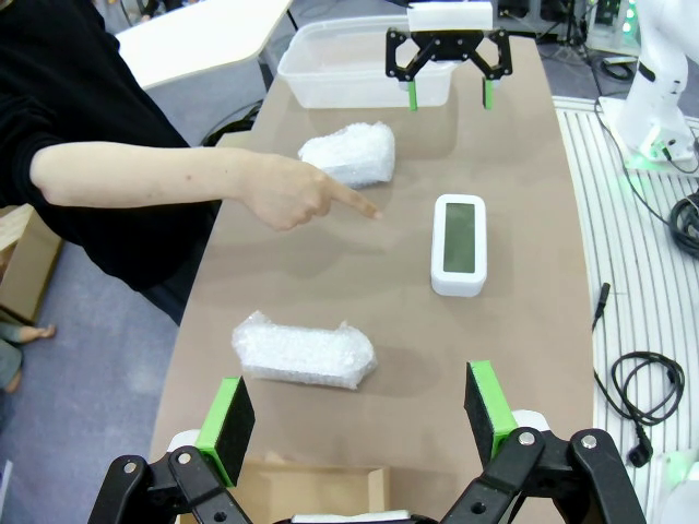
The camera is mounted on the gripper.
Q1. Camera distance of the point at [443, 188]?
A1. Seen from the camera, the point at [443, 188] lies at a depth of 606 millimeters.

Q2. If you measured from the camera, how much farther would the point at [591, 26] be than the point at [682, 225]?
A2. The point at [591, 26] is more remote from the camera than the point at [682, 225] by 1254 millimeters.

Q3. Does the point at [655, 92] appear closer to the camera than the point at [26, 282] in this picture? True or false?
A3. True

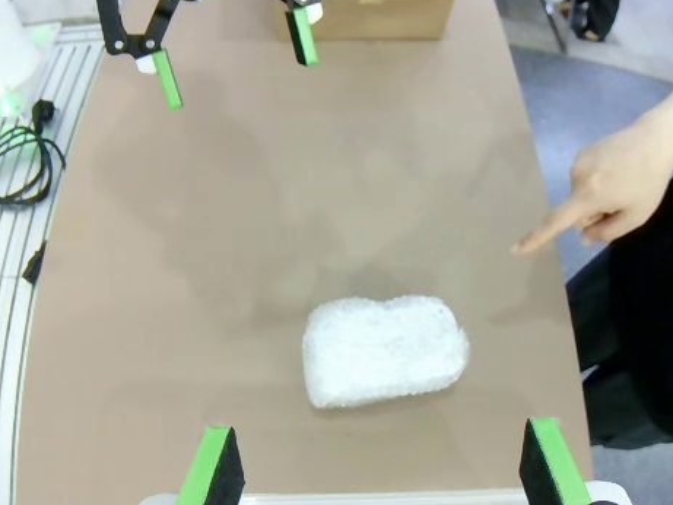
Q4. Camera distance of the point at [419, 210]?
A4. Seen from the camera, the point at [419, 210] lies at a depth of 607 millimeters.

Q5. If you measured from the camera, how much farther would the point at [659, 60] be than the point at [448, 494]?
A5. The point at [659, 60] is more remote from the camera than the point at [448, 494] by 1882 millimeters.

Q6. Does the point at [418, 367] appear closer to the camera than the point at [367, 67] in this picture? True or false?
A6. True

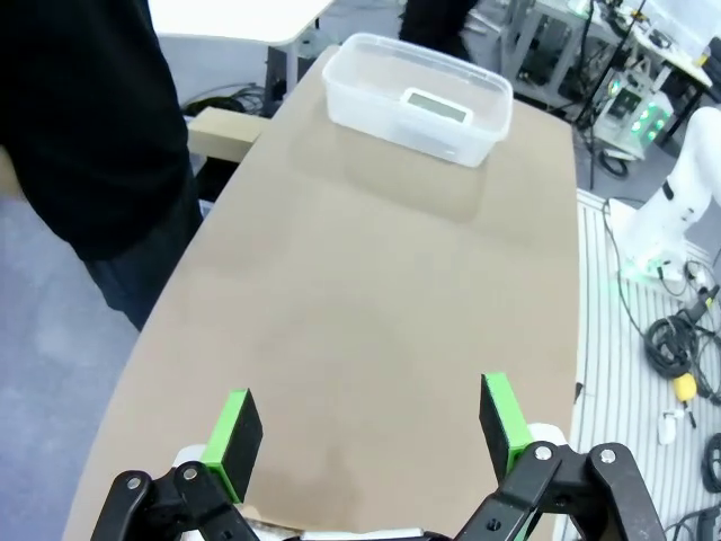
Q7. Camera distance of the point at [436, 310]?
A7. Seen from the camera, the point at [436, 310] lies at a depth of 561 millimeters.

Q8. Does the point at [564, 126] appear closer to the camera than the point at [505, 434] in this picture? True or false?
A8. False

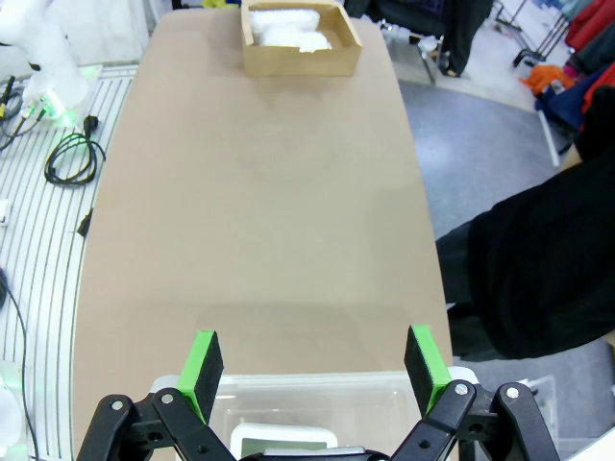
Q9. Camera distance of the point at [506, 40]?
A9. Seen from the camera, the point at [506, 40] lies at a depth of 2755 millimeters.

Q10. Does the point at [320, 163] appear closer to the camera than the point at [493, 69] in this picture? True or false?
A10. True

